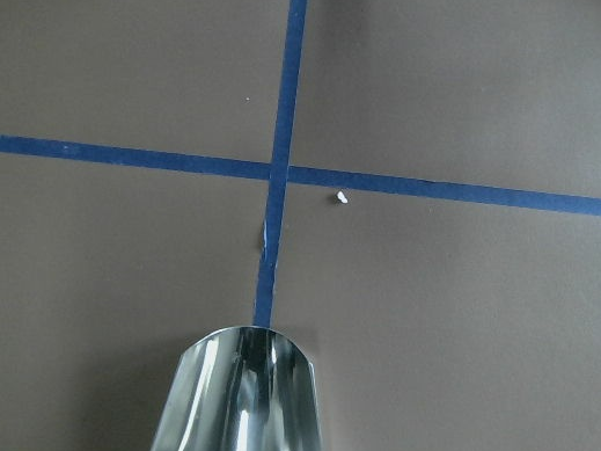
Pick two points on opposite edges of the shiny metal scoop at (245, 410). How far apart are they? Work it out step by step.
Physical size ≈ 7.9 cm
Opposite edges: (165, 410), (315, 410)
Size in pixels = 315 − 165 = 150 px
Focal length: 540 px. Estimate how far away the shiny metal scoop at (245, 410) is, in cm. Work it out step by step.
Depth = focal length × physical size / size in pixels = 540 × 7.9 / 150 = 28.4 cm
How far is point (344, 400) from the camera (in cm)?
30.4
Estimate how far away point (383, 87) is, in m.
0.32
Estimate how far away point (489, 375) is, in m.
0.31
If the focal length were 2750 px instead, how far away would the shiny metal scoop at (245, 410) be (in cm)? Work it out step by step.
Depth = focal length × physical size / size in pixels = 2750 × 7.9 / 150 = 144.8 cm
